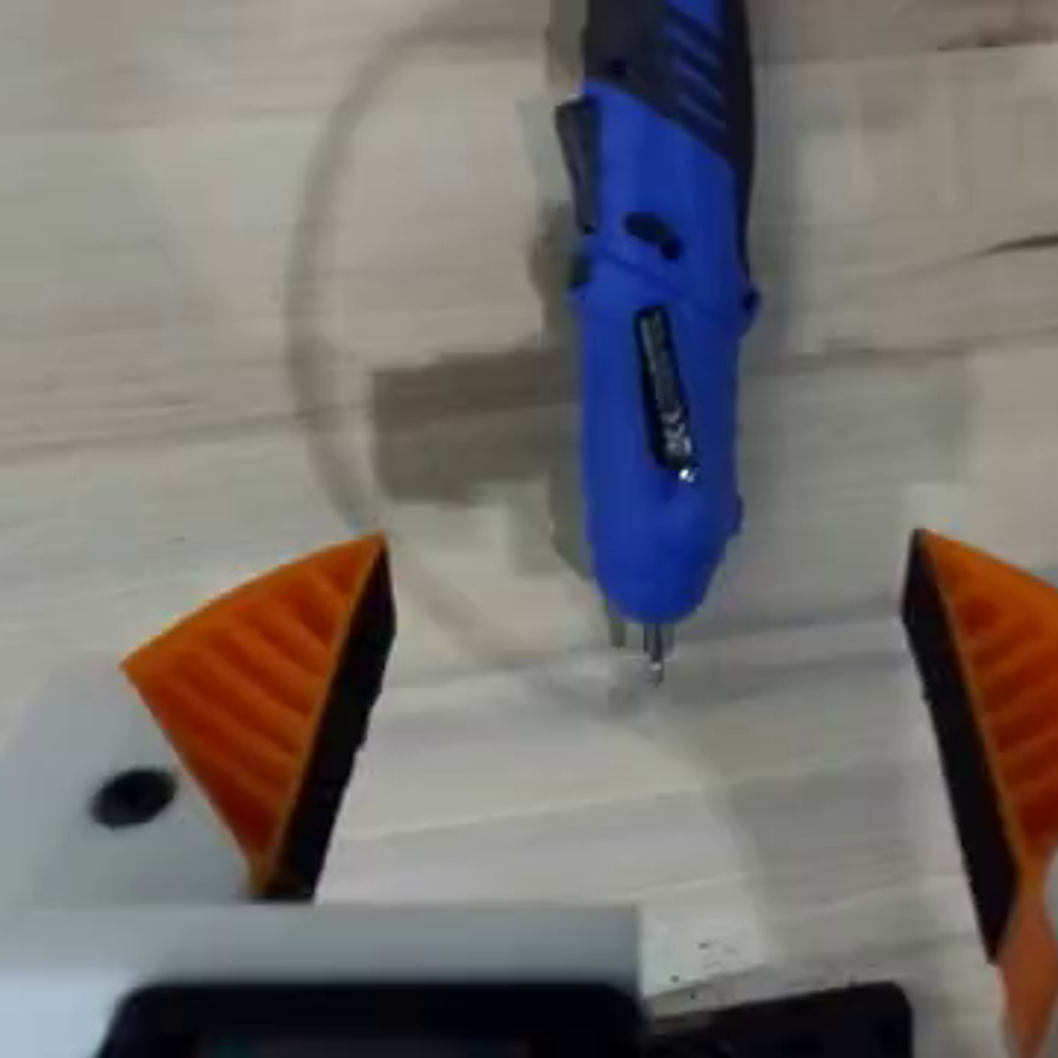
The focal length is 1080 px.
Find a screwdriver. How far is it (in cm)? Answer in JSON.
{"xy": [656, 133], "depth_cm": 28.3}
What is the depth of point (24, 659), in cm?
34.0
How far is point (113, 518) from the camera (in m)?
0.331
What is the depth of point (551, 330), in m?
0.330
